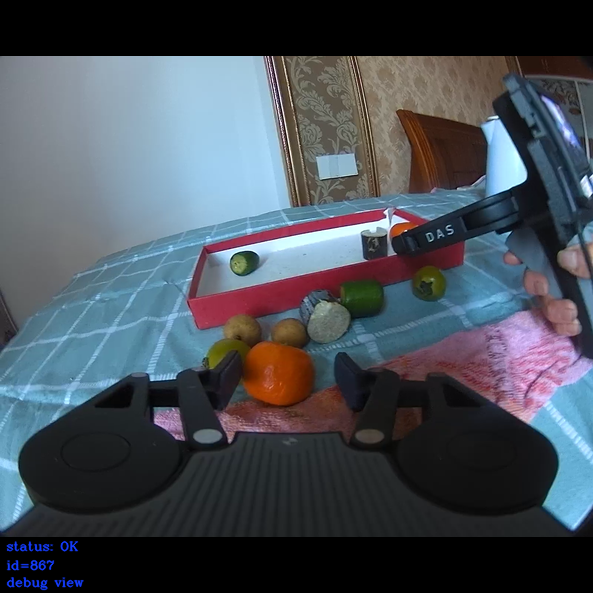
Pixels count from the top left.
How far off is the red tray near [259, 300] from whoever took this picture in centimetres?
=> 24.9 centimeters
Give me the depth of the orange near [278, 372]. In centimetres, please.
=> 14.4 centimeters
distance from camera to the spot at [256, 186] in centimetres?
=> 95.3 centimeters
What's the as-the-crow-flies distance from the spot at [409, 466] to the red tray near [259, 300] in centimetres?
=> 21.1 centimeters
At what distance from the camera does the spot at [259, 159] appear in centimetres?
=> 92.2 centimeters
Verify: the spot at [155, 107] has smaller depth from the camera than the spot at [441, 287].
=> no
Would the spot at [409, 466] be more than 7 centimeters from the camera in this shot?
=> no
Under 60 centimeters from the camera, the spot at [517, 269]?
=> yes
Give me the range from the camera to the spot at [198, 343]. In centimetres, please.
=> 23.7 centimeters
